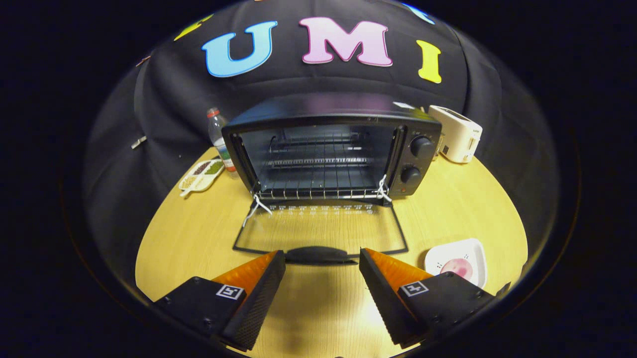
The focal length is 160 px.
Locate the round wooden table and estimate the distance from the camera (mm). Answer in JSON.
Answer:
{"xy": [189, 233], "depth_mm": 272}

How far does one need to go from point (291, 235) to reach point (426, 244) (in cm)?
24.7

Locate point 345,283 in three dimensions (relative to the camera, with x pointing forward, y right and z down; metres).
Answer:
(0.204, 0.033, 0.171)

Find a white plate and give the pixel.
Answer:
(460,261)

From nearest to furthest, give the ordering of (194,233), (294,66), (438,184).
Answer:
(194,233), (438,184), (294,66)

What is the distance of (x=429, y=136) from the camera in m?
0.204

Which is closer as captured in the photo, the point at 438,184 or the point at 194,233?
the point at 194,233

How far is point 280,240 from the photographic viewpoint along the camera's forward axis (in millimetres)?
265

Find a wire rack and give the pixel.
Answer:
(318, 171)

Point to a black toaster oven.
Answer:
[329, 149]

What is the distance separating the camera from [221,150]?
0.317m

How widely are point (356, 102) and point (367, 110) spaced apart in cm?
5.7

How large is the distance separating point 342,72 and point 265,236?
657 millimetres

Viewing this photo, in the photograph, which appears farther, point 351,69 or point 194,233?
point 351,69

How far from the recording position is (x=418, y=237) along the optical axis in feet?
0.810

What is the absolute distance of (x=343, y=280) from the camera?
208 mm

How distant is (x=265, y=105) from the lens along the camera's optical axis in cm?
27.2

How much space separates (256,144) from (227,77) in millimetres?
502

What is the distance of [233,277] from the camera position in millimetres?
85

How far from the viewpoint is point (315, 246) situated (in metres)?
0.252

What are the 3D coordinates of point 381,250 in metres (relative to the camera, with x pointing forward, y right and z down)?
(0.240, 0.098, 0.125)

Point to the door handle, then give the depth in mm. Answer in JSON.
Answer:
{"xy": [318, 254], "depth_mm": 236}

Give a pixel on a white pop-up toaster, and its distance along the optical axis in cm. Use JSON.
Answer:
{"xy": [457, 133], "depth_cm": 35.3}
